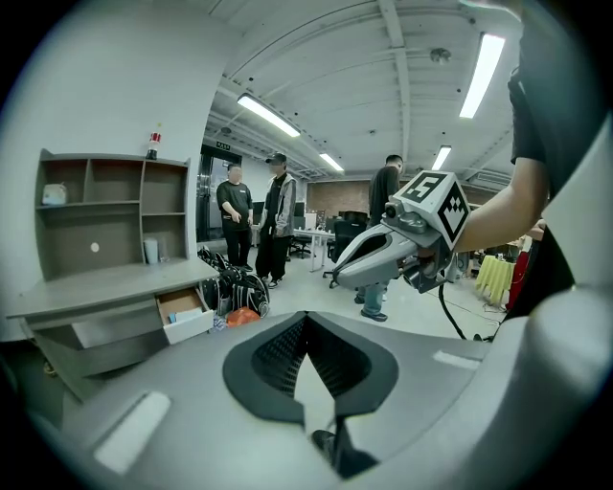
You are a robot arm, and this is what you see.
Prompt: Which sits further from the lens, the drawer located at x=185, y=315 or the surface at x=387, y=179?
Response: The surface at x=387, y=179.

Prompt: Taking depth into account, what's the distance between the surface at x=281, y=240 and the drawer located at x=185, y=315? (in metres) Round it.
Response: 1.4 m.

Prompt: Camera distance of the surface at x=273, y=133? (in metres) Round it.
Response: 2.8 m.

Prompt: Between the surface at x=193, y=243 and the surface at x=221, y=191, what's closest to the camera?
Response: The surface at x=193, y=243.

Prompt: Report the depth value at the surface at x=229, y=272. (in metres) Round it.
Response: 1.4 m.

